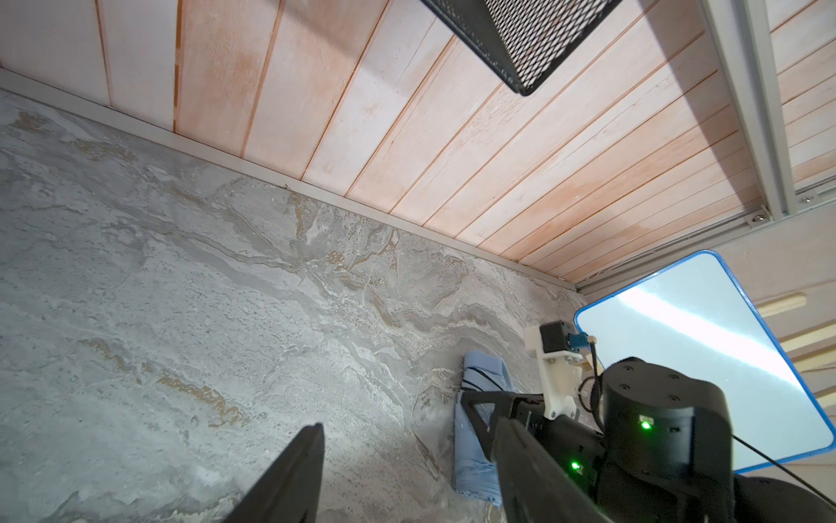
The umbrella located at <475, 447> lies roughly 26.6 cm from the fingertips.
